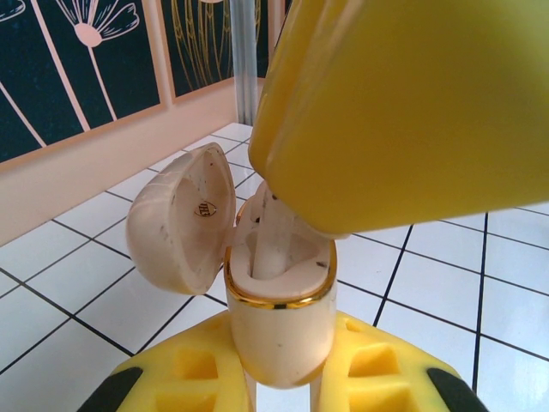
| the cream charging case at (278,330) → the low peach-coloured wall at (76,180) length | 23 inches |
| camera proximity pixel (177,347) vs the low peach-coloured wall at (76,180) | Pixel (177,347) |
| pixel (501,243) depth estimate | 19 inches |
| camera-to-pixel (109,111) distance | 23 inches |
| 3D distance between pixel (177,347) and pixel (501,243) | 21 inches |
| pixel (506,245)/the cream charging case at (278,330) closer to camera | The cream charging case at (278,330) |
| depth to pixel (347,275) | 17 inches |
